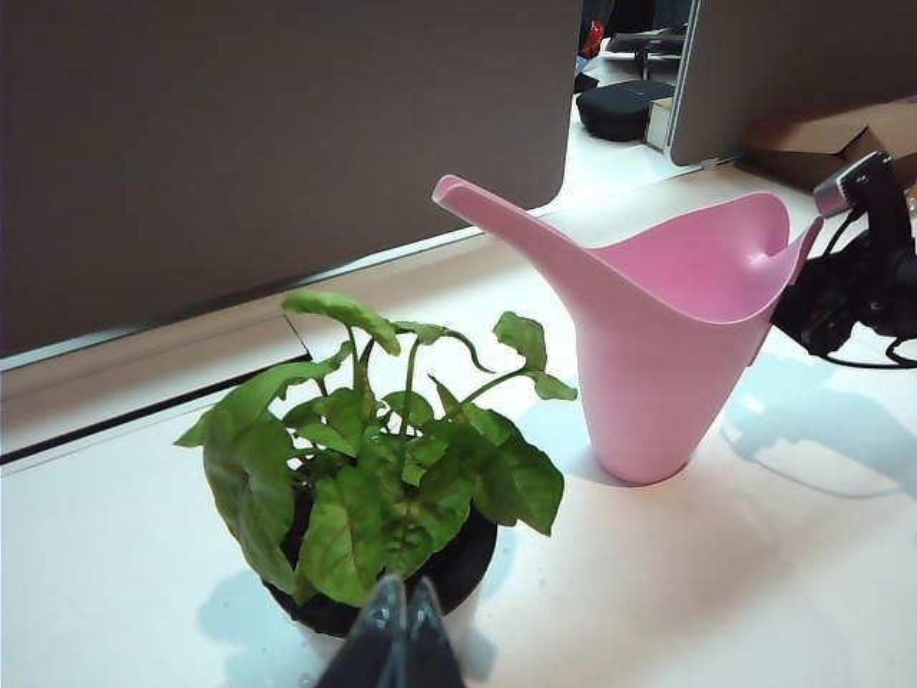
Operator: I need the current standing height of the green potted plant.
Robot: 0.277 m
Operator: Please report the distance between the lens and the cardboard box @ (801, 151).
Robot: 0.949 m
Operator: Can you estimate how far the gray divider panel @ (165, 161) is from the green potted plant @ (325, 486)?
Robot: 0.472 m
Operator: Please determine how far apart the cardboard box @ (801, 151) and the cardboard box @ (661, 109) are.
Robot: 0.237 m
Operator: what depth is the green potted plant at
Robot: 0.287 m
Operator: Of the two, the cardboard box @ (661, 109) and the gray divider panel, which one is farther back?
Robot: the cardboard box
